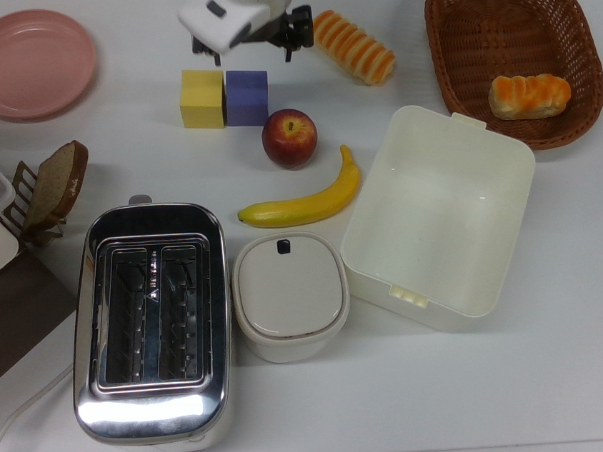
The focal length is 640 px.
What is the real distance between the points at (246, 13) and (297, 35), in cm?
17.7
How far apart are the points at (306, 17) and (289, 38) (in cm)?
5.7
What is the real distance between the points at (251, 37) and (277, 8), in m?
0.07
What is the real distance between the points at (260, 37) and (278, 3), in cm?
7.5
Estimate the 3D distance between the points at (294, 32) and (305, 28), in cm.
4.4
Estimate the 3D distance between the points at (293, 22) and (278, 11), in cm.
9.4
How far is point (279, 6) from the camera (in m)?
0.66
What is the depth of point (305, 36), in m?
0.78
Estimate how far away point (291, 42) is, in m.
0.80
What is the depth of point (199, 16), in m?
0.64
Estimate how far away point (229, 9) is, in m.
0.64
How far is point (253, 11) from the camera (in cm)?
63.4
